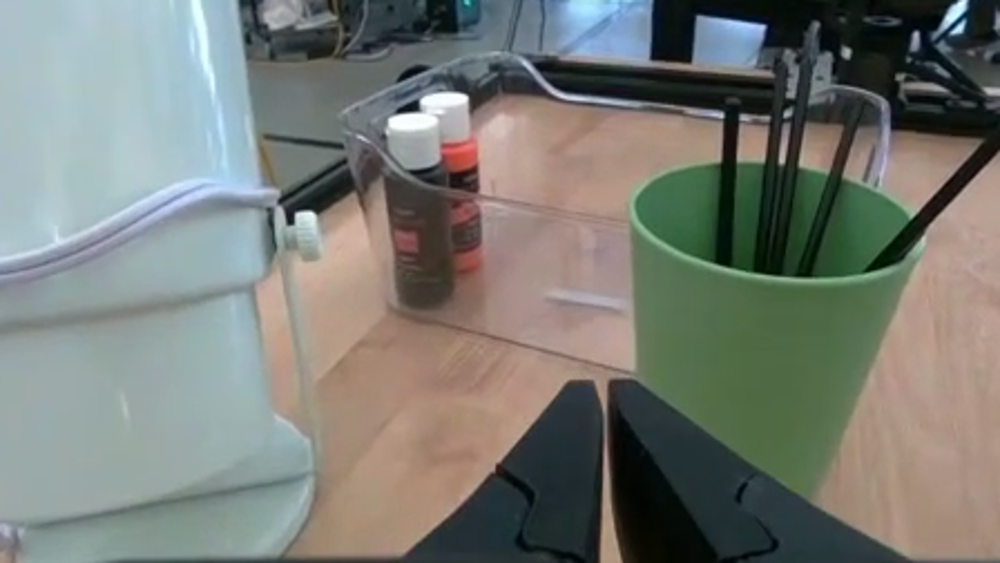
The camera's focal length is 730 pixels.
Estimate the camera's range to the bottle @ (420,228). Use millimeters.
Roughly 358 millimeters from the viewpoint.
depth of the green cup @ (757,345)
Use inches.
I'd say 7.6 inches.
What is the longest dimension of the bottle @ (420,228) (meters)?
0.099 meters end to end.
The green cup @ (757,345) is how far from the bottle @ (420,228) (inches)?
Around 8.1 inches, point to point.
